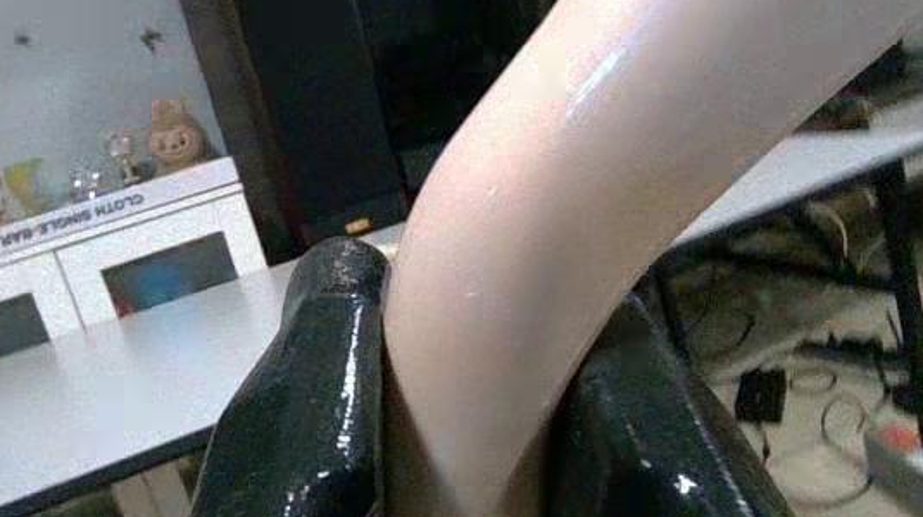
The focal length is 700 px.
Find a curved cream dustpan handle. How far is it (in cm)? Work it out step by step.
Pixel: (535, 224)
Edges: (535, 33), (717, 194)
Size in the image = √((717 − 535)² + (194 − 33)²) = 243 px
True size ≈ 2.2 cm
Distance = focal length × true size / size in the image = 700 × 2.2 / 243 = 6.3 cm
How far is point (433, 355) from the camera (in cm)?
6.5
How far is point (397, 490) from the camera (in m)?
0.070
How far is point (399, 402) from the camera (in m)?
0.068
